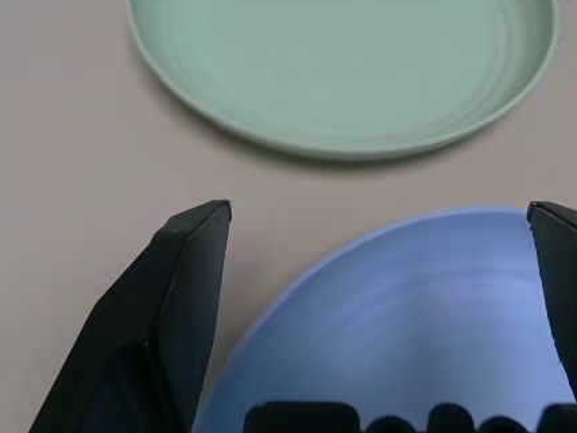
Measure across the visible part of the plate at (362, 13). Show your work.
Physical size ~ 19.4 cm
Endpoints: (130, 13), (556, 13)
Size in pixels = 556 - 130 = 426 px
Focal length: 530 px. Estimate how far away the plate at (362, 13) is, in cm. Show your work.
Depth = focal length * physical size / size in pixels = 530 * 19.4 / 426 = 24.1 cm
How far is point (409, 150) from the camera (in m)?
0.215
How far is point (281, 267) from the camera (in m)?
0.199
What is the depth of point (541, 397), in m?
0.177
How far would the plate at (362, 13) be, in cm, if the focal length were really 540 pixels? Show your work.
Depth = focal length * physical size / size in pixels = 540 * 19.4 / 426 = 24.6 cm
